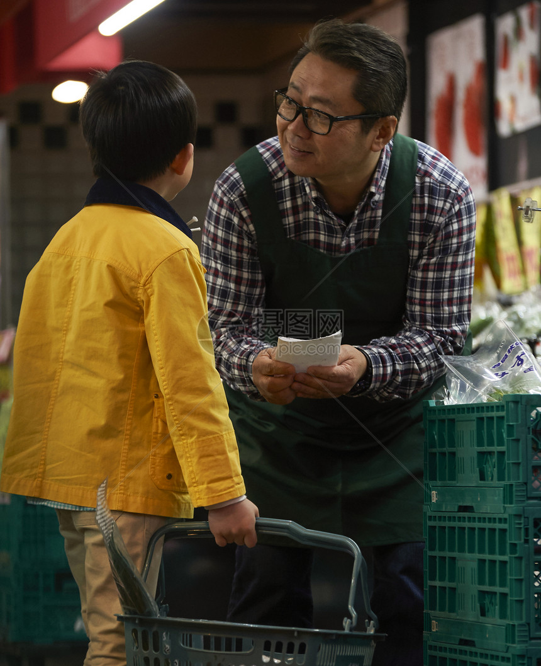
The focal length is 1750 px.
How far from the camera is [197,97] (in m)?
15.5

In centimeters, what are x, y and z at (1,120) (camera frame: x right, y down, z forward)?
(-230, -182, 1495)

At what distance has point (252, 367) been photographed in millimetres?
3803

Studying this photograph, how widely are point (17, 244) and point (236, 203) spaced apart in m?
11.5

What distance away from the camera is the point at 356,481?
415 cm

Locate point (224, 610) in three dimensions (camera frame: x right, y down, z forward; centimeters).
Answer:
(-13, 80, 502)

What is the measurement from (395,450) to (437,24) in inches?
298

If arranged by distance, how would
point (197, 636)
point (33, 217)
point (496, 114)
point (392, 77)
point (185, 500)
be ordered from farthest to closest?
point (33, 217) > point (496, 114) > point (392, 77) > point (185, 500) > point (197, 636)

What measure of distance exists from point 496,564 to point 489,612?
0.09 metres

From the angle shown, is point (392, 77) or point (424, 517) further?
point (392, 77)

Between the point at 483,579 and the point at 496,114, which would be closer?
the point at 483,579

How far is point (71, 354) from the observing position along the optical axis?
10.7 ft

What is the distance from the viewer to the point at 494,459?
3.00m

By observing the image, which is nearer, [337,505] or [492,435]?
[492,435]

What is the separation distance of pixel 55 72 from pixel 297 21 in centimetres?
221

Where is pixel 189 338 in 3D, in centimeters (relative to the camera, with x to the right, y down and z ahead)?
(-15, 1, 312)

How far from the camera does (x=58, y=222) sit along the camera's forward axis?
1546 centimetres

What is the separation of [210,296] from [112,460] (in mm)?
1067

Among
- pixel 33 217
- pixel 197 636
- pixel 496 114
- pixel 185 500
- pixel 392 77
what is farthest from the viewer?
pixel 33 217

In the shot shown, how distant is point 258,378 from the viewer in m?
3.73

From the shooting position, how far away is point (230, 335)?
4.09m

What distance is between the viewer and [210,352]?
10.7 ft

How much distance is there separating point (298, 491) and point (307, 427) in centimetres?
15
